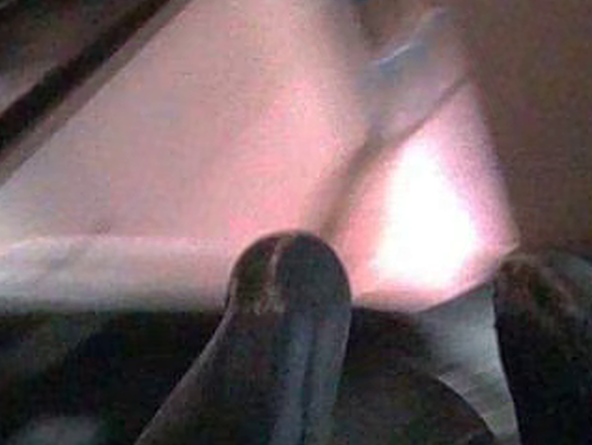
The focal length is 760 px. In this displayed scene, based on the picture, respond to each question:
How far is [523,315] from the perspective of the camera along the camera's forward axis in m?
0.084

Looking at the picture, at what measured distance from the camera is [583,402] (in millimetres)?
70

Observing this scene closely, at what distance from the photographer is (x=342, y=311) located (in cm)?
9.0

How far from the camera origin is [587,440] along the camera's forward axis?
0.068 m

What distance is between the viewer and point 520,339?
85 mm

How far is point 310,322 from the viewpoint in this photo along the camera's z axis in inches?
3.13

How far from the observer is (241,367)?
7.1cm

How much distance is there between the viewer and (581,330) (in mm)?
74
